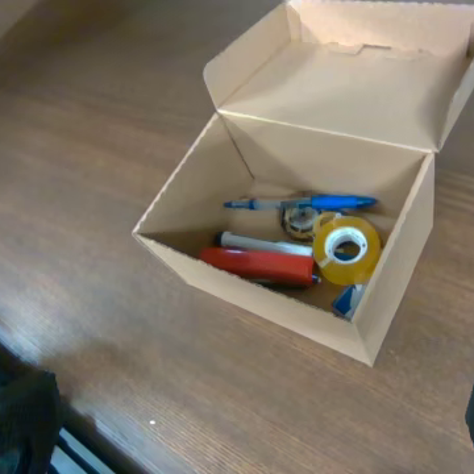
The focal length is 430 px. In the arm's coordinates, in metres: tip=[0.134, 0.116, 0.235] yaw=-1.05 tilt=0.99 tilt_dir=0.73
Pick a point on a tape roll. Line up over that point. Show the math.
Tape roll: at (346, 229)
Going straight down, the gripper lands at: (373, 457)
Offset right in the image ≈ 0.001 m
Offset up in the image ≈ 0.168 m
Image right, in the arm's axes = (cos(yaw), sin(yaw)) = (cos(-1.05), sin(-1.05)) = (0.498, -0.867)
Image up, in the arm's axes = (-sin(yaw), cos(yaw)) = (0.867, 0.498)
Move = offset right × image right + offset up × image up = 0.001 × (0.498, -0.867) + 0.168 × (0.867, 0.498) = (0.146, 0.083) m
New position = tip + move = (0.134, 0.116) + (0.146, 0.083) = (0.280, 0.199) m
Length of the move = √(0.146² + 0.083²) = 0.168 m
Lined up before the move (within 0.02 m)? 0.168 ≥ 0.02, so no
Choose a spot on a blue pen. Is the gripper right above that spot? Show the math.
Blue pen: at (320, 202)
Going straight down, the gripper lands at: (373, 457)
Offset right in the image ≈ -0.020 m
Offset up in the image ≈ 0.204 m
Image right, in the arm's axes = (cos(yaw), sin(yaw)) = (cos(-1.05), sin(-1.05)) = (0.498, -0.867)
Image up, in the arm's axes = (-sin(yaw), cos(yaw)) = (0.867, 0.498)
Move = offset right × image right + offset up × image up = -0.020 × (0.498, -0.867) + 0.204 × (0.867, 0.498) = (0.167, 0.119) m
New position = tip + move = (0.134, 0.116) + (0.167, 0.119) = (0.301, 0.235) m
Length of the move = √(0.167² + 0.119²) = 0.205 m
Lined up (within 0.02 m)? 0.205 ≥ 0.02, so no
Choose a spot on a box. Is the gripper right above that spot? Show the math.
Box: at (341, 83)
Going straight down, the gripper lands at: (373, 457)
Offset right in the image ≈ 0.015 m, after correcting for the viewing angle (in raw pixels, the point is left of the landing spot)
Offset up in the image ≈ 0.283 m
Image right, in the arm's axes = (cos(yaw), sin(yaw)) = (cos(-1.05), sin(-1.05)) = (0.498, -0.867)
Image up, in the arm's axes = (-sin(yaw), cos(yaw)) = (0.867, 0.498)
Move = offset right × image right + offset up × image up = 0.015 × (0.498, -0.867) + 0.283 × (0.867, 0.498) = (0.253, 0.128) m
New position = tip + move = (0.134, 0.116) + (0.253, 0.128) = (0.387, 0.244) m
Length of the move = √(0.253² + 0.128²) = 0.284 m
Lined up (within 0.02 m)? 0.284 ≥ 0.02, so no
